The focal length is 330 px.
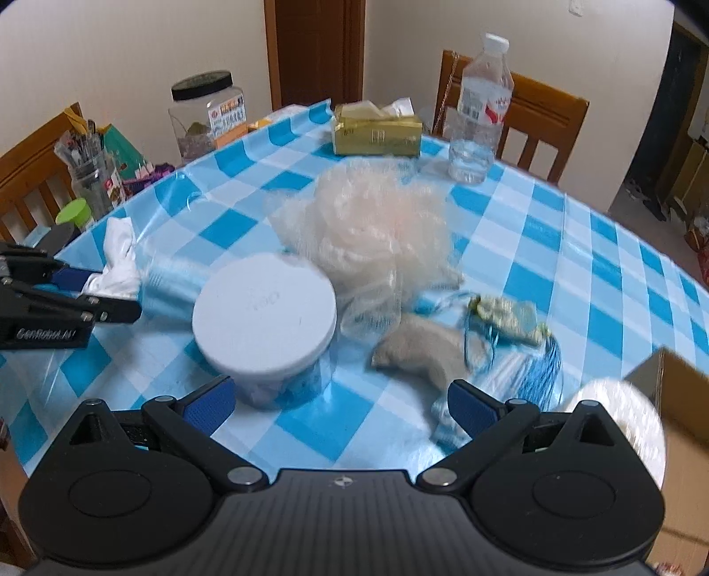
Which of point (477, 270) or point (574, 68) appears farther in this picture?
point (574, 68)

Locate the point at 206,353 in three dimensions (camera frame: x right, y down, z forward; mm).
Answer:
(-85, 31, 193)

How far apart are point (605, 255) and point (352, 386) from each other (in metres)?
0.41

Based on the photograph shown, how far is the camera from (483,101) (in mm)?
328

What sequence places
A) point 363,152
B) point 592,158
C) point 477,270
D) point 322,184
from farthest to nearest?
point 592,158 > point 363,152 > point 477,270 > point 322,184

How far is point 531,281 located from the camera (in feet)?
1.07

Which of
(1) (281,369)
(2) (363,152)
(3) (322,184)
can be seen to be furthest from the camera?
(2) (363,152)

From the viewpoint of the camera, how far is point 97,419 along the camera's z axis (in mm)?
68

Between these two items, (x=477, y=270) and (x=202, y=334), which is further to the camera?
(x=477, y=270)

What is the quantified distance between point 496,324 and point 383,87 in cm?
218.6

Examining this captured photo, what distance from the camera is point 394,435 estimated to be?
231 millimetres

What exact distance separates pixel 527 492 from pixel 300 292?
19.1cm

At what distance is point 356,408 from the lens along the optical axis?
0.24m

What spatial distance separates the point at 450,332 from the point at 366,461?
0.12 m

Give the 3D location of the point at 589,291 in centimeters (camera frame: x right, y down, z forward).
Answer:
(29.8, -1.5, 31.8)

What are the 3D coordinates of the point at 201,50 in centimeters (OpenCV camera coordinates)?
(-52.6, -94.3, 87.2)

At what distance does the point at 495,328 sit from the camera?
269 millimetres

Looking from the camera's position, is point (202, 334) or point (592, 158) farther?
point (592, 158)

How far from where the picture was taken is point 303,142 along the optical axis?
507 millimetres

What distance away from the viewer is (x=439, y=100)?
0.73 meters

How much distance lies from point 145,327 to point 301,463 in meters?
0.20

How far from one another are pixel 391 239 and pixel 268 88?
1.47 metres

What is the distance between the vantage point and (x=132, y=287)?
205 mm
